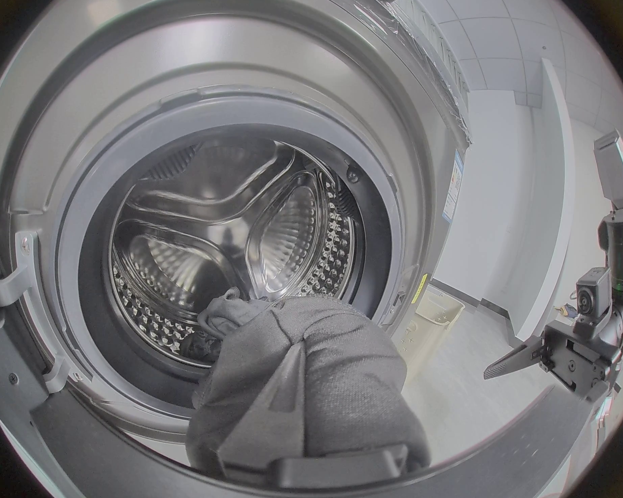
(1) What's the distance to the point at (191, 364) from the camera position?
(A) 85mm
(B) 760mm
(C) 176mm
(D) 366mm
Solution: (C) 176mm
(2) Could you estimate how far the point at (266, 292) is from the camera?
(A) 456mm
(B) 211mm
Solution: (A) 456mm
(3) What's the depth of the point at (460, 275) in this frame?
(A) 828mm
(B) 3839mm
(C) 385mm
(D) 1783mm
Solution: (D) 1783mm
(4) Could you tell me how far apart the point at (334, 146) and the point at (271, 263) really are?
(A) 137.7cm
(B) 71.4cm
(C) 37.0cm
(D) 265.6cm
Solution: (C) 37.0cm
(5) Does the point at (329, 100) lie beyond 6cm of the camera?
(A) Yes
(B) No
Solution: (A) Yes
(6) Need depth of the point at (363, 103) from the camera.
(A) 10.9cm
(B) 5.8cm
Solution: (A) 10.9cm
